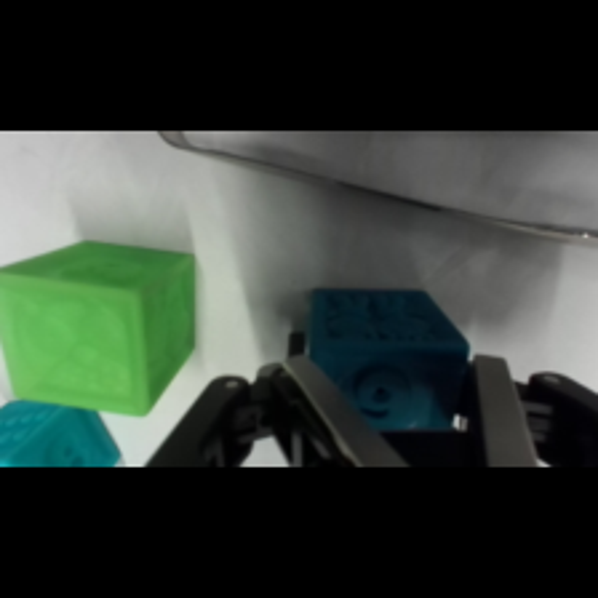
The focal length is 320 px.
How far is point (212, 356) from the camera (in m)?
0.17
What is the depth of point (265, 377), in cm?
11.4
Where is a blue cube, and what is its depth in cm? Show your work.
Location: (399, 359)
Edges: (313, 361), (465, 361)
Apparent span = 465 - 313 = 152 px
Real span ≈ 5.1 cm
Distance = focal length · real span / apparent span = 320 · 5.1 / 152 = 10.7 cm
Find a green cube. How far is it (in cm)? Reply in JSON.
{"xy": [97, 327], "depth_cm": 11.7}
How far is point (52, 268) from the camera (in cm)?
12.0
